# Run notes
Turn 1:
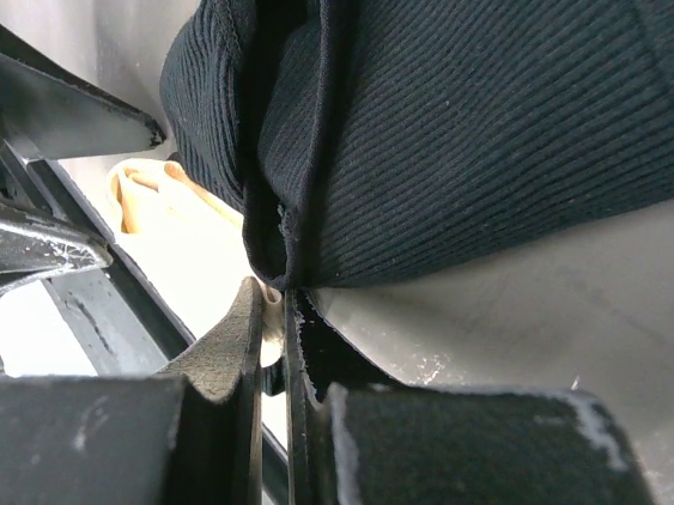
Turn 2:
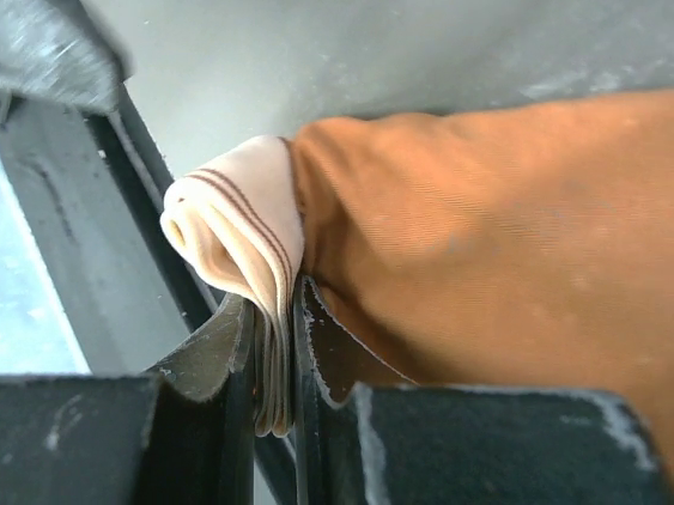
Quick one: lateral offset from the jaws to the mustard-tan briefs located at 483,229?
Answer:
Right: 4.7 centimetres
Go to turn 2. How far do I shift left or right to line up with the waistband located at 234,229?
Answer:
Left: 1.0 centimetres
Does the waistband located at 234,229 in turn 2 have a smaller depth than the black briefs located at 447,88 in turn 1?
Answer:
No
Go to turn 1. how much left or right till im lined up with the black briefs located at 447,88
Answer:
Right: 3.2 centimetres
